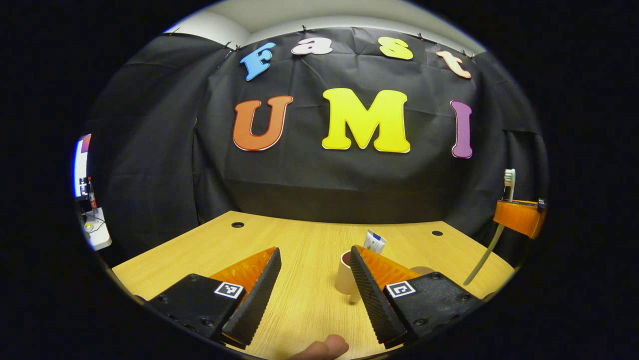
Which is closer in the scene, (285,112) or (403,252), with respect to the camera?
(403,252)

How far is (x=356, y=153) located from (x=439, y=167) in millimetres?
351

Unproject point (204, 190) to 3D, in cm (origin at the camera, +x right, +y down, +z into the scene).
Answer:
(-55.8, 4.2, 64.6)

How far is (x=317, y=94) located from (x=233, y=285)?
0.718 m

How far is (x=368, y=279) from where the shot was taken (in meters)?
0.087

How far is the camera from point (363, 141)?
558mm

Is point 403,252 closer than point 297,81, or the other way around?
point 403,252

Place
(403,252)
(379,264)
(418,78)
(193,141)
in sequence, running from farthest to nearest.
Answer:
(193,141) > (418,78) > (403,252) > (379,264)

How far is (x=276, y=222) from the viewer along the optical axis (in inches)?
23.53

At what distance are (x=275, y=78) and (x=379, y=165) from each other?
0.681m

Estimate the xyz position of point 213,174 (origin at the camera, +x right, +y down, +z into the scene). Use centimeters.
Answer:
(-49.7, -4.7, 64.7)

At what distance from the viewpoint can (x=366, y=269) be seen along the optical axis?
0.325 ft

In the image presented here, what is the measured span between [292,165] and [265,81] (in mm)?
530

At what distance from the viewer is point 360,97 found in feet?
1.772

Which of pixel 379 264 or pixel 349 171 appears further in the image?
pixel 349 171

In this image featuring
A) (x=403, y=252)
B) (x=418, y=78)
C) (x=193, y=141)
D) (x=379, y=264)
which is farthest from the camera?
(x=193, y=141)

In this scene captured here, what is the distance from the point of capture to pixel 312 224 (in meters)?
0.600

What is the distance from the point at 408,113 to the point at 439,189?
0.376 metres

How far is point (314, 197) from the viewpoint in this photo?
60.6cm

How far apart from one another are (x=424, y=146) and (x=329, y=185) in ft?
1.353

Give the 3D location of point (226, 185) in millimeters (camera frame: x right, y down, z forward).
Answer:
(-414, 12, 643)

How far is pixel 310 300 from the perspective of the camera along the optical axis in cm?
22.3

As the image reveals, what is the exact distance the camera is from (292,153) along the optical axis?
61.2 centimetres
